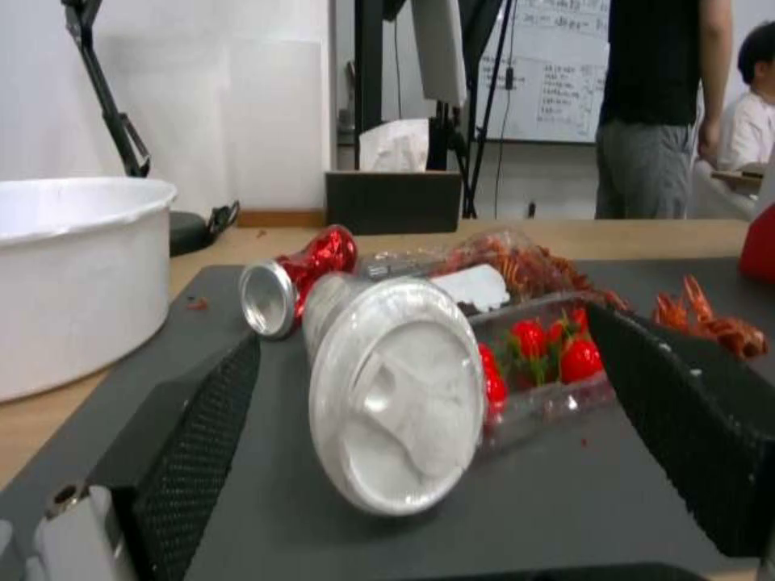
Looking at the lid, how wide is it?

89 millimetres.

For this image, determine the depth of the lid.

182 millimetres.

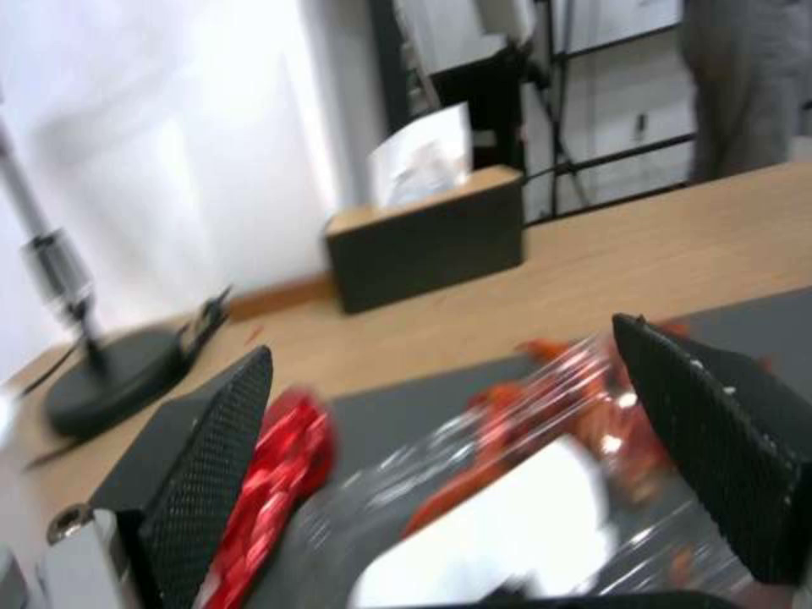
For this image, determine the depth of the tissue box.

503 millimetres.

